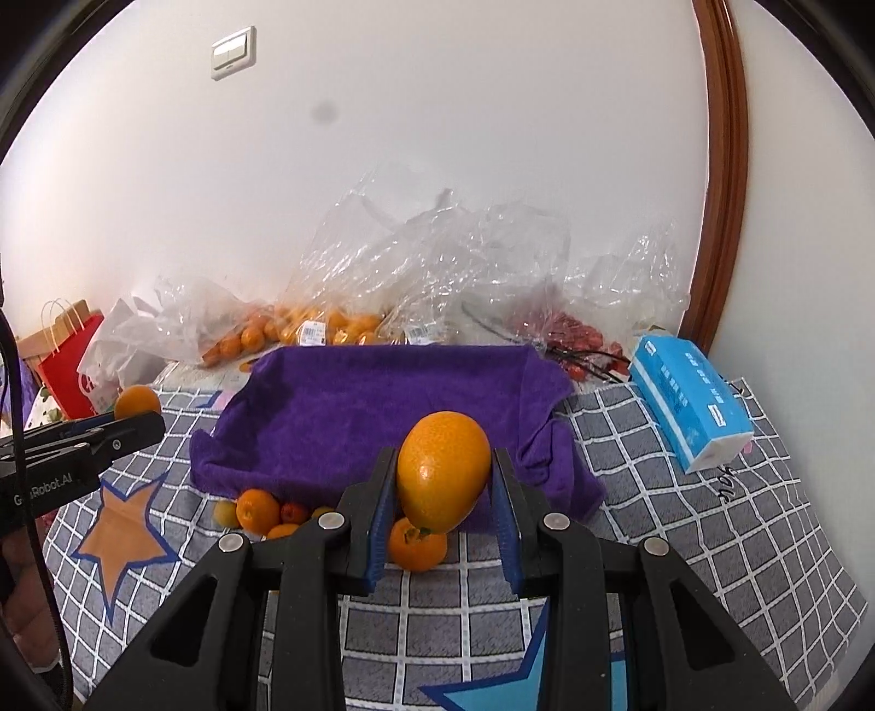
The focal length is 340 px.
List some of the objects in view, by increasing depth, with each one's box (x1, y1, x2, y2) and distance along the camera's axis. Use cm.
blue tissue pack: [630, 335, 754, 473]; 24.5 cm
purple towel: [190, 346, 604, 519]; 34.0 cm
clear plastic bag: [105, 276, 276, 367]; 36.3 cm
clear plastic bag: [546, 227, 689, 369]; 43.4 cm

